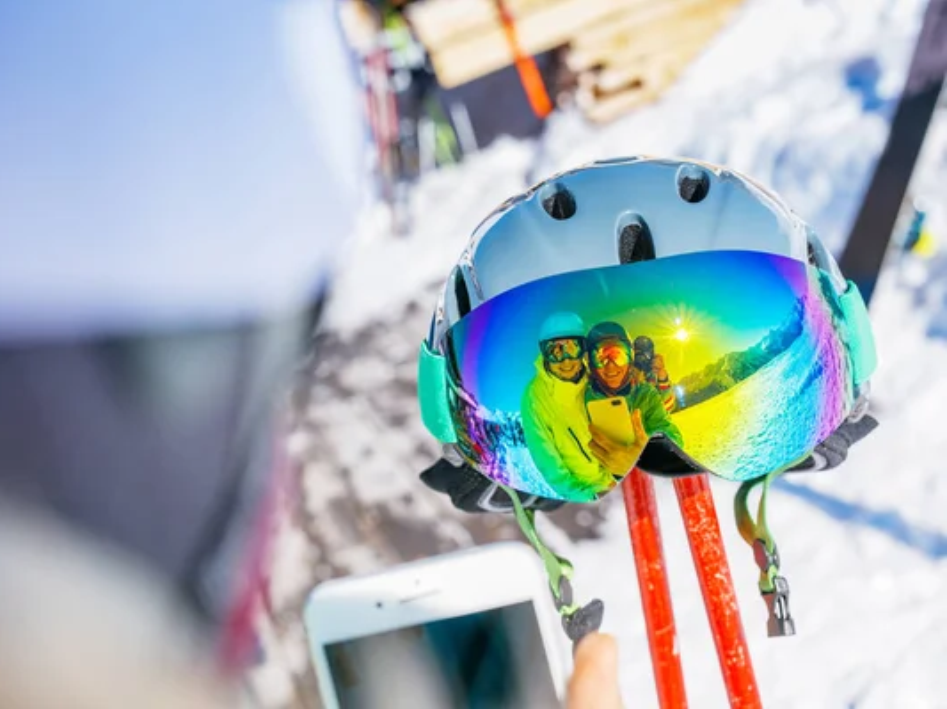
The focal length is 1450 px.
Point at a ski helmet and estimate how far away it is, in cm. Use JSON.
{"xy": [665, 292], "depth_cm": 67.3}
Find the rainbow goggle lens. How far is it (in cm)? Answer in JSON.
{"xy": [697, 397], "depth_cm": 66.7}
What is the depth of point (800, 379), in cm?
67.6
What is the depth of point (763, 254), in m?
0.687
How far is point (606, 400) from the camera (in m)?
0.673
